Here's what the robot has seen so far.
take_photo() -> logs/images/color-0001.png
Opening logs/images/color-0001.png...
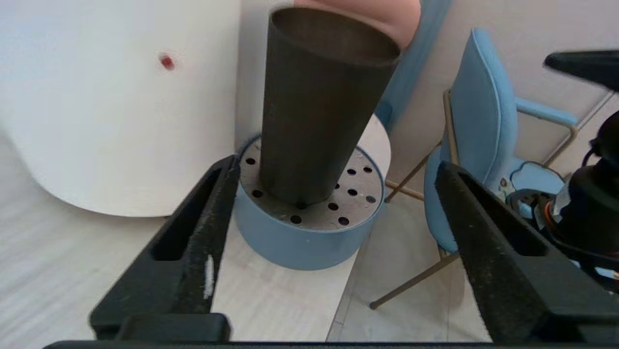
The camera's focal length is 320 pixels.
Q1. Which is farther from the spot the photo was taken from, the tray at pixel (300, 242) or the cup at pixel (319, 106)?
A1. The tray

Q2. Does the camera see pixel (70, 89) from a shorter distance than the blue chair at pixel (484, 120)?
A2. Yes

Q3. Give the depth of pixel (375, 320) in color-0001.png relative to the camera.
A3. 40.8 in

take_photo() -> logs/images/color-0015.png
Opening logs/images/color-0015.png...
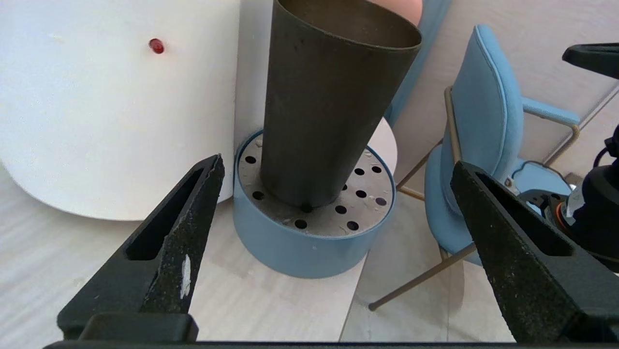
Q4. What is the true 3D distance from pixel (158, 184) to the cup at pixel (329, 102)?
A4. 4.7 in

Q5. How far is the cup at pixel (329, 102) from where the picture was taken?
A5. 5.8 in

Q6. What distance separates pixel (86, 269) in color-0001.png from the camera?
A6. 8.3 in

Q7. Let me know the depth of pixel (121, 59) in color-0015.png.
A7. 5.5 in

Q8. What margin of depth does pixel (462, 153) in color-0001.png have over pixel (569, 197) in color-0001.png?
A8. 14.1 in

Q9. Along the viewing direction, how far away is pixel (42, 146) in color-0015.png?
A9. 6.7 in

